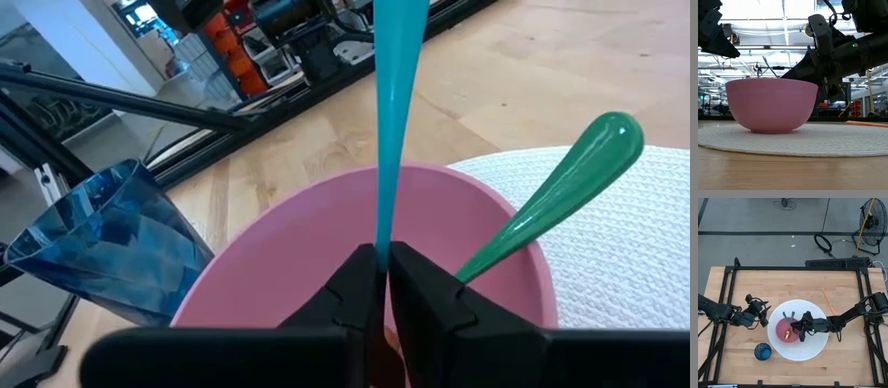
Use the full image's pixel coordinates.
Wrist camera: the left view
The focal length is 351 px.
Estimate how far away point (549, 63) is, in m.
0.308
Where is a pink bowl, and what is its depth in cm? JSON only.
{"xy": [269, 268], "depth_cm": 18.2}
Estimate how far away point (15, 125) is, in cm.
40.0
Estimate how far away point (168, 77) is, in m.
4.586
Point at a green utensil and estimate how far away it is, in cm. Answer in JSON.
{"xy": [550, 194], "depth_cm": 9.7}
